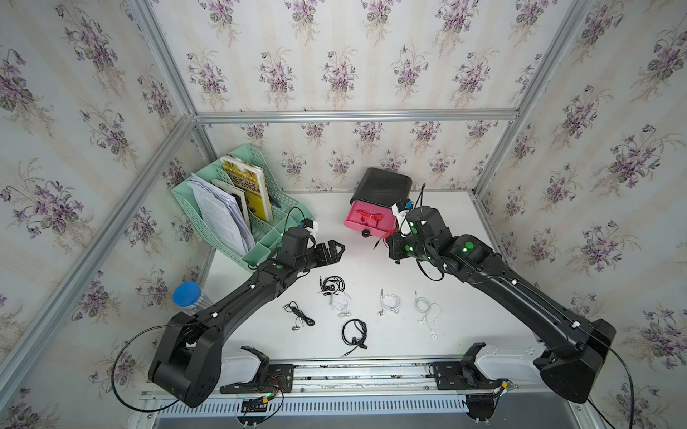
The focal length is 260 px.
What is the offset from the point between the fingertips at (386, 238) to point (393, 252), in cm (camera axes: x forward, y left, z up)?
-10.9, 0.3, -2.5
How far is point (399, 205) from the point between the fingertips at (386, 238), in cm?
13.6
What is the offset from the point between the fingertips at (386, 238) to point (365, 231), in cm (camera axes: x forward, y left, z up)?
16.6, 5.0, 1.0
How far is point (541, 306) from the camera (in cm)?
42.9
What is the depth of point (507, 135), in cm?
102.1
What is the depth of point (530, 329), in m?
0.452
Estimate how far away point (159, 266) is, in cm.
81.5
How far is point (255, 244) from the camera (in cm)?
94.1
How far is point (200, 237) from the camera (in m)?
1.041
